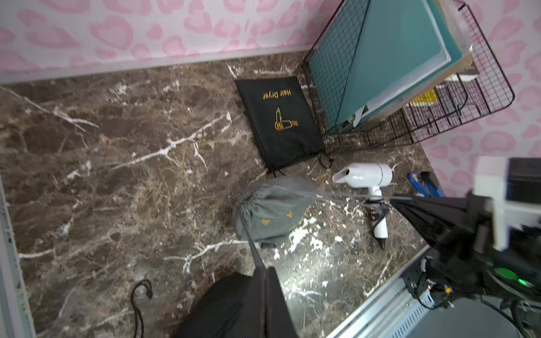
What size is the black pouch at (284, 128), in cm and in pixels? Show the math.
Physical size ≈ 23.2 cm
Edges: (267, 79), (297, 162)
Apparent size = √((297 − 267)² + (162 − 79)²) = 88 px
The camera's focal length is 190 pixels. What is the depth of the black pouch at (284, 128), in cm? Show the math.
Depth = focal length × physical size ÷ apparent size = 190 × 23.2 ÷ 88 = 50.1 cm
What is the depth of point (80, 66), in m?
0.409
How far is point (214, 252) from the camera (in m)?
0.404
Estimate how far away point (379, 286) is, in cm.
51.7
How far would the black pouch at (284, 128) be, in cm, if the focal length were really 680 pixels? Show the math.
Depth = focal length × physical size ÷ apparent size = 680 × 23.2 ÷ 88 = 179.3 cm
